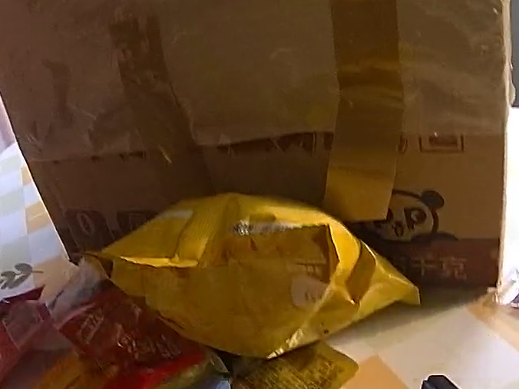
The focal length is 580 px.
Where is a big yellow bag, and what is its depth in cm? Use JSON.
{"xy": [250, 278], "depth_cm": 22.2}
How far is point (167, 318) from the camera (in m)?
0.25
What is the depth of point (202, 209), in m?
0.25
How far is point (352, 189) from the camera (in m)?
0.25
